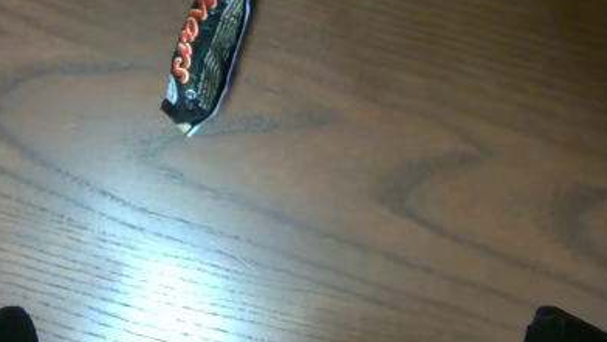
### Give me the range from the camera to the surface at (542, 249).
11.4 in.

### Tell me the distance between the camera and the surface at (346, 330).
11.6 in.

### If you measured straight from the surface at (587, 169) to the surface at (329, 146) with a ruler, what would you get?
5.6 in.

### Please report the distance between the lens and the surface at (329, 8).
10.6 in.

